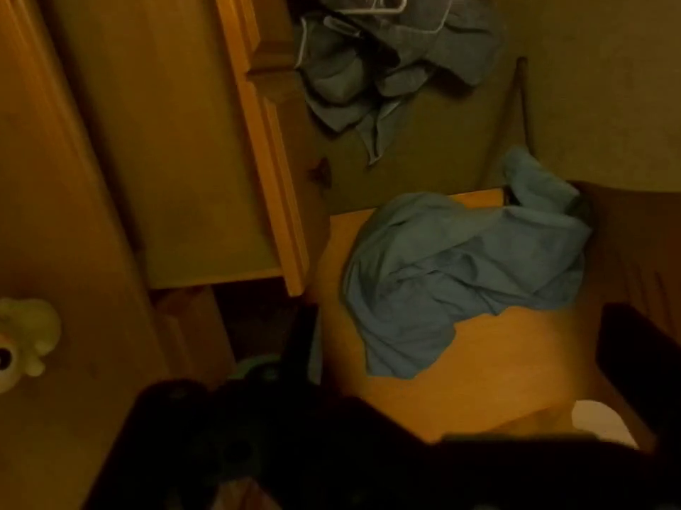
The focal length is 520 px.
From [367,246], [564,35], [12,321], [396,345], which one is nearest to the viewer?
[12,321]

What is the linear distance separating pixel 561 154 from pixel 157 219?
0.827 m

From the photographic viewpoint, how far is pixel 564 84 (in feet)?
3.303

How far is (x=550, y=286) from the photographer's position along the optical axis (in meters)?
0.715

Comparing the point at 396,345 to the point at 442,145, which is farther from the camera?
the point at 442,145

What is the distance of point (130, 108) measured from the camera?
0.539 meters

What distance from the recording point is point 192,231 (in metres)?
0.574

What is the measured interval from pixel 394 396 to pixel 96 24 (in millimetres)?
653

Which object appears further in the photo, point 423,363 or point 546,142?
point 546,142

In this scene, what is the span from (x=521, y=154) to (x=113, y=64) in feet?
1.617

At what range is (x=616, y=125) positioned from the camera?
1015 millimetres

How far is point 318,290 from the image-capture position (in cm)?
79.6

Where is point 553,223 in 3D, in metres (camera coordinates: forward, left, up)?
(0.648, -0.270, 0.040)

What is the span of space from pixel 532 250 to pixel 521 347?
0.614 feet

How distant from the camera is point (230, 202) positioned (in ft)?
1.823

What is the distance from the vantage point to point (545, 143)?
105.3 centimetres

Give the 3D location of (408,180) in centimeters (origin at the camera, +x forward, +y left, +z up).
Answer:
(111.8, -14.7, 16.1)

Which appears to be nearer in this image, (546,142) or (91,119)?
(91,119)

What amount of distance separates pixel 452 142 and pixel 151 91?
2.286 feet

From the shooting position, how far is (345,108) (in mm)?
1020

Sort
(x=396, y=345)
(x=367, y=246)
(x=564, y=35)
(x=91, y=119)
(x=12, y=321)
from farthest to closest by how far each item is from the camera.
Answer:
(x=564, y=35)
(x=396, y=345)
(x=367, y=246)
(x=91, y=119)
(x=12, y=321)

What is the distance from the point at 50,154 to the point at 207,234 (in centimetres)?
19.5

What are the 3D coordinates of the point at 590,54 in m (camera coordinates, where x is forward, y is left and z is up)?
(0.980, -0.480, 0.386)
